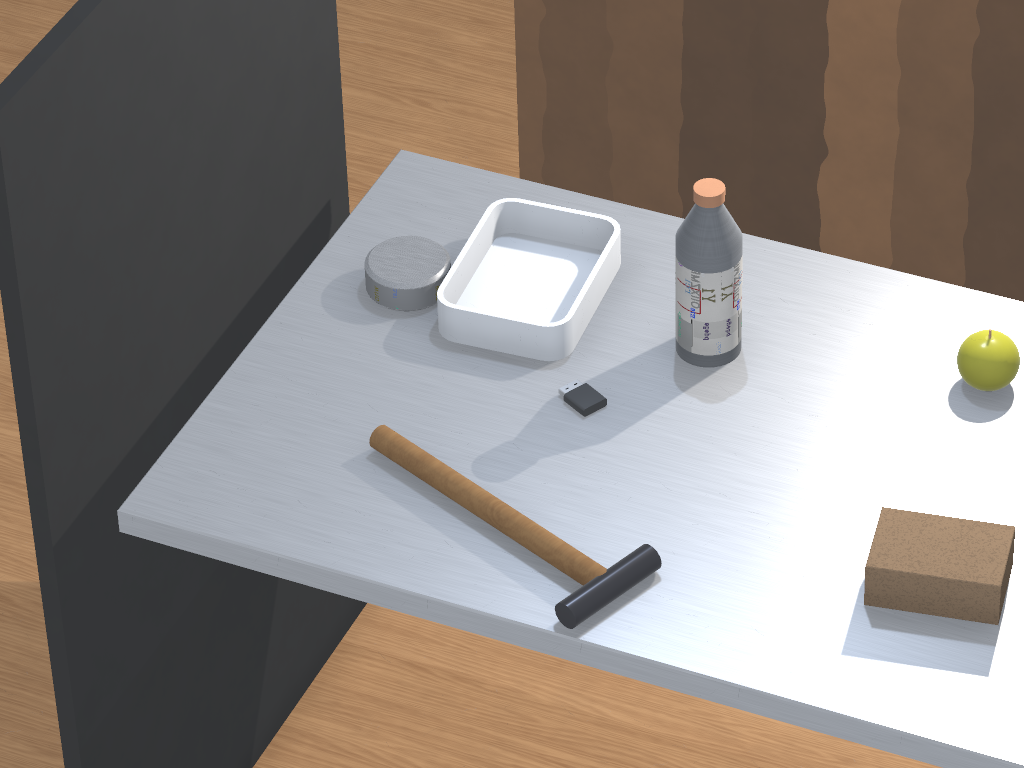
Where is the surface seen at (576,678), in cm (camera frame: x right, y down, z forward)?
(7.2, 32.8, 452.5)

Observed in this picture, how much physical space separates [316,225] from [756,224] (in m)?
0.534

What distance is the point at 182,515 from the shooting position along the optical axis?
376.0 cm

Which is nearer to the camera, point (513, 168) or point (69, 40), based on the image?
point (69, 40)

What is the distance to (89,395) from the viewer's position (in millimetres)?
3819

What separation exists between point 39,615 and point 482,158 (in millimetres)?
1000

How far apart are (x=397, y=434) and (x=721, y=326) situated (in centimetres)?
33.2

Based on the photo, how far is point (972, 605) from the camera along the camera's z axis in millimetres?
3607

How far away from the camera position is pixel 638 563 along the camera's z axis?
3.655 m

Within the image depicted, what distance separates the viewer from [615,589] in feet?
11.933

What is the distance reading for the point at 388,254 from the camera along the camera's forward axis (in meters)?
4.002

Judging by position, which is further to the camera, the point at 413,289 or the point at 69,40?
the point at 413,289

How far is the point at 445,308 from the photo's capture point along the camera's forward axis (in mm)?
3928

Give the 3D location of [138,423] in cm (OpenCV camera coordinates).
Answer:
(-36.2, 3.8, 393.6)

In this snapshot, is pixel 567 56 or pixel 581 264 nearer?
pixel 581 264

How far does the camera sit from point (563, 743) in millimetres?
4445

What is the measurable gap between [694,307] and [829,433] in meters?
0.178
